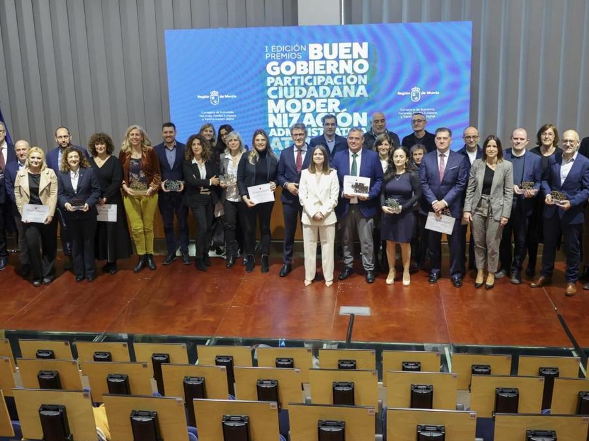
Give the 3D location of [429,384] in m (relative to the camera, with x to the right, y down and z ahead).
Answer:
(0.79, 0.97, 4.17)

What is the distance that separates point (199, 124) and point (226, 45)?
3.71 ft

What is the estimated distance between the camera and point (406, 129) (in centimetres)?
918

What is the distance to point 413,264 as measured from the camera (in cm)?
775

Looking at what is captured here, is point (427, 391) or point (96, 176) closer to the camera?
point (427, 391)

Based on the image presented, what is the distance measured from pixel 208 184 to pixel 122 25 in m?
3.89

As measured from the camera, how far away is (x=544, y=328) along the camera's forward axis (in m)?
6.24

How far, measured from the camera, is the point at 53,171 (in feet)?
23.5

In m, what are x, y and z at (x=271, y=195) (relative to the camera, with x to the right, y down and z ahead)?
(-0.25, -0.27, 7.41)

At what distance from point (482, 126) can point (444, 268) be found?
2.86 metres

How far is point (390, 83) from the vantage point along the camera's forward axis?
9.08 m

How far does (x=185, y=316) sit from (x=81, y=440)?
2.73 metres

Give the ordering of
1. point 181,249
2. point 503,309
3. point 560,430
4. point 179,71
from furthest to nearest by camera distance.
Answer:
1. point 179,71
2. point 181,249
3. point 503,309
4. point 560,430

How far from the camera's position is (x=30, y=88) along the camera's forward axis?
34.0 feet

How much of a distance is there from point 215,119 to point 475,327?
188 inches

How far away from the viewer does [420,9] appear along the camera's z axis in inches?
370

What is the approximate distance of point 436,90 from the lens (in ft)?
29.4

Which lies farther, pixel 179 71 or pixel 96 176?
pixel 179 71

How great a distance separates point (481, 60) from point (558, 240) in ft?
11.3

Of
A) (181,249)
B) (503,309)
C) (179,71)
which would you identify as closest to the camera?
(503,309)

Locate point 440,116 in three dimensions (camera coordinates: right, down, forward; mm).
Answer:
(1876, -1344, 9023)

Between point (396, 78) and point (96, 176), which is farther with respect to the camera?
point (396, 78)

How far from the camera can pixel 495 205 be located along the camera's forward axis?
6724mm
